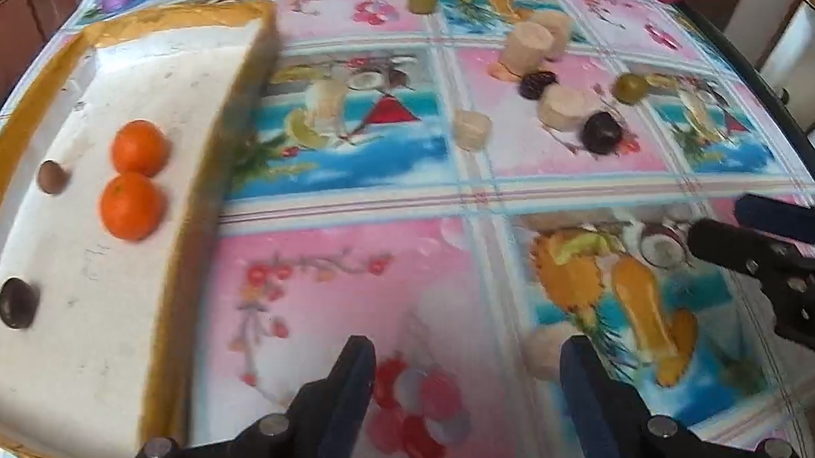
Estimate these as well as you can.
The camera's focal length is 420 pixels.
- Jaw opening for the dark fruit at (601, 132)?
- approx. 2.5 cm
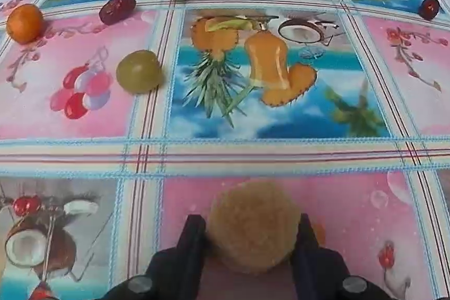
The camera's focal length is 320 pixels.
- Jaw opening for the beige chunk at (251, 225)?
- approx. 2.9 cm
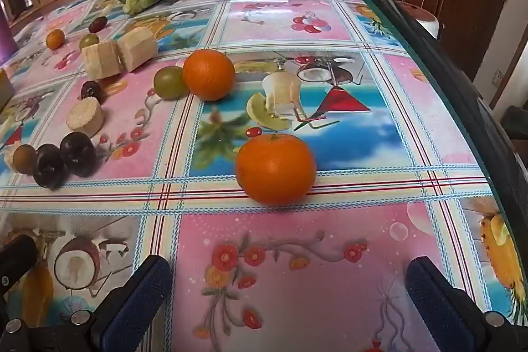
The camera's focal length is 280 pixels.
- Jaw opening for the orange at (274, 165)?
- approx. 3.4 cm
